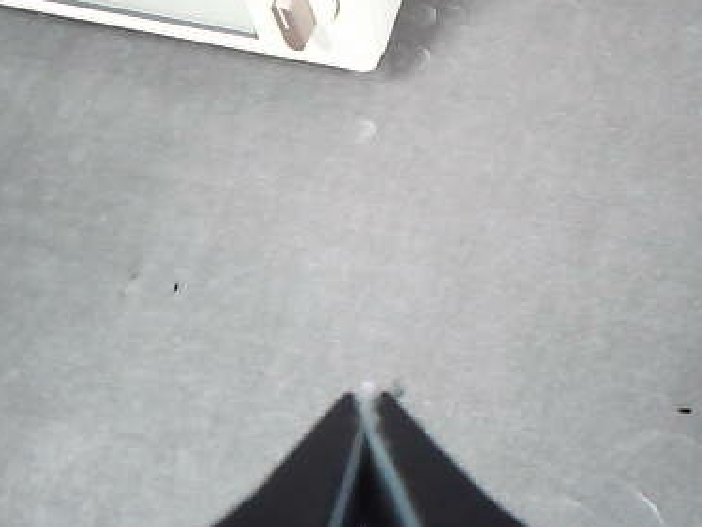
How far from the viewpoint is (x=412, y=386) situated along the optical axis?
1.305 feet

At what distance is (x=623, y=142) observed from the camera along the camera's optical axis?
0.432 m

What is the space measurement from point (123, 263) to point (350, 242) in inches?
4.62

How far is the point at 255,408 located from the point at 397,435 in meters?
0.298

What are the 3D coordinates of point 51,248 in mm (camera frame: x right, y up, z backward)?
(-156, 8, -449)

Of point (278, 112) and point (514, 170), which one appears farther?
point (278, 112)

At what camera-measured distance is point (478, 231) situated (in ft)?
1.389

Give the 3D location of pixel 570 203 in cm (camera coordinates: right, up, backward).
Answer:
(11.0, 3.0, -42.3)

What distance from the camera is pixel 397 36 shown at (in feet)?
1.561

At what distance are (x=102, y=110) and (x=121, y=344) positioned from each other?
0.140 metres

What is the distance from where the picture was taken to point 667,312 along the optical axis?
1.295 feet

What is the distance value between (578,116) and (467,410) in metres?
0.167

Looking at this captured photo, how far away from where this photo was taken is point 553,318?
15.80 inches

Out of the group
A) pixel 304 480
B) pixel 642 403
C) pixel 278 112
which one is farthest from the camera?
pixel 278 112

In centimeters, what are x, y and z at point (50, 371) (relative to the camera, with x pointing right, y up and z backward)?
(-14.8, -5.3, -42.3)

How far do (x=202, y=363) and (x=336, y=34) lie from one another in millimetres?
173

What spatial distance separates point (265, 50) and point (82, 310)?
0.163 meters

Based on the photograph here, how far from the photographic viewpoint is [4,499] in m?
0.401

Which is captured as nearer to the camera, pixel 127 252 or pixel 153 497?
pixel 153 497

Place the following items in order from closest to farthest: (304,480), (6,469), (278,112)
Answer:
(304,480) < (6,469) < (278,112)

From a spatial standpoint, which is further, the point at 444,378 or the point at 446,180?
the point at 446,180

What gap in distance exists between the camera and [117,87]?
1.590 ft

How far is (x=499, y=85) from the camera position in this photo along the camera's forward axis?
1.492 feet
